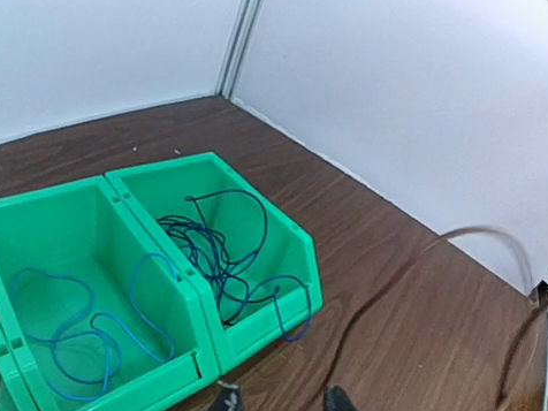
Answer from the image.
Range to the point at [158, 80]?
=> Around 62.5 cm.
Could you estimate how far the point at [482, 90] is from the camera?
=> Depth: 50.3 cm.
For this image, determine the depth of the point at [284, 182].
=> It's about 54.7 cm away.
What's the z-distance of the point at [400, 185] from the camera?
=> Its depth is about 63.0 cm.
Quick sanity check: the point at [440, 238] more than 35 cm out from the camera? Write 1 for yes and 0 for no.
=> 1
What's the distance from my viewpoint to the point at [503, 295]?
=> Estimated at 49.4 cm.
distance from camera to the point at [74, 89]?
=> The camera is 49.8 cm from the point at [74, 89].
